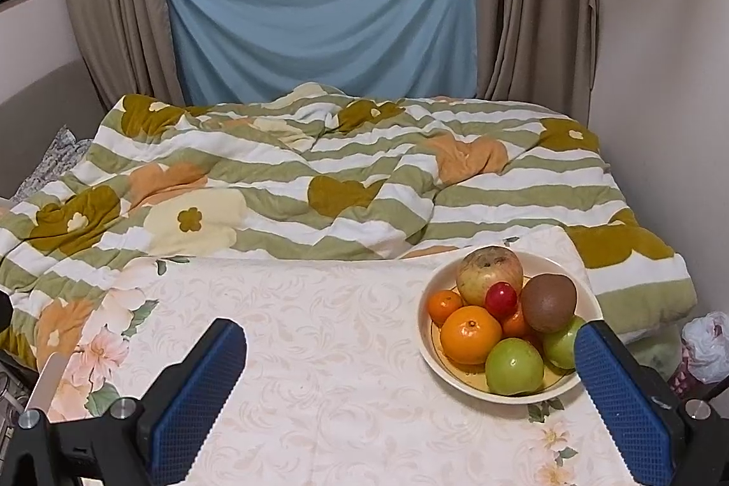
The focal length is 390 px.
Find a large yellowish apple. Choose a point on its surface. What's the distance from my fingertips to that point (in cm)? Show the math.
Where the fingertips would meet: pixel (410, 321), depth: about 12.9 cm
Large yellowish apple: pixel (489, 266), depth: about 38.5 cm
Ahead = object depth - fingertip depth = 38.5 - 12.9 = 25.6 cm
Right of the fingertips: about 8.1 cm
Down from the fingertips: about 1.6 cm
Total distance = sqrt(ahead^2 + right^2 + down^2) = sqrt(25.6^2 + 8.1^2 + 1.6^2) = 26.9 cm
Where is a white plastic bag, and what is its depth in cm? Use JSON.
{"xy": [709, 337], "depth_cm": 61.1}
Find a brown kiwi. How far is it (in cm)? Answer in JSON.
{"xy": [550, 294], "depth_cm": 32.8}
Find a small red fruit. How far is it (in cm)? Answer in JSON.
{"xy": [500, 300], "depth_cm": 34.9}
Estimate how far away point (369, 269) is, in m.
0.483
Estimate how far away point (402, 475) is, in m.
0.280
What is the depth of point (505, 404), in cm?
33.1
